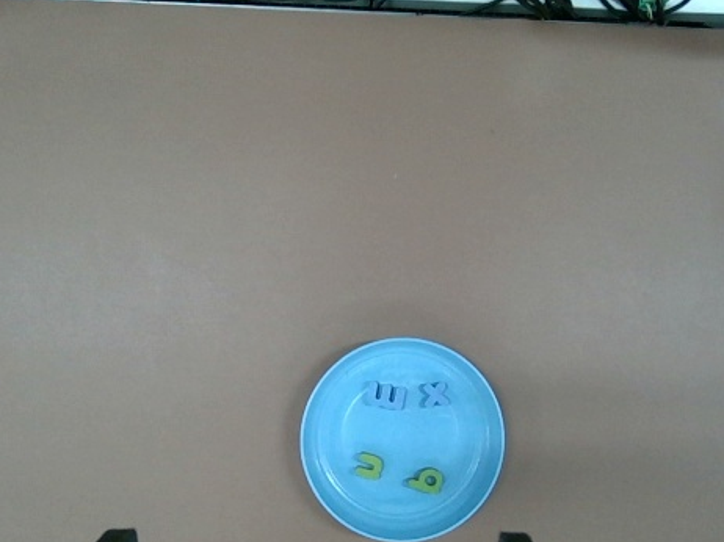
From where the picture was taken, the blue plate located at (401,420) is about 61 centimetres away.
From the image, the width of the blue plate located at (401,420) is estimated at 20 centimetres.
